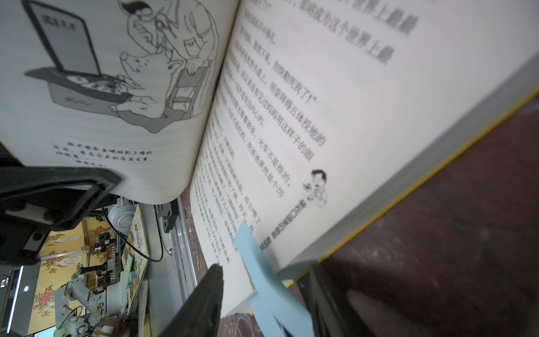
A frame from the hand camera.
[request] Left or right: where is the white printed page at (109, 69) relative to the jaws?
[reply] left
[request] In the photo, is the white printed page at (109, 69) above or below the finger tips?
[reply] above
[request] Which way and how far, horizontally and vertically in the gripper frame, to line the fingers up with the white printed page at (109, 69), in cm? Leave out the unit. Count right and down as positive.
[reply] [-7.5, -8.6]
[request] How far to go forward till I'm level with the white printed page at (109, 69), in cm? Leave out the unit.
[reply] 3.7
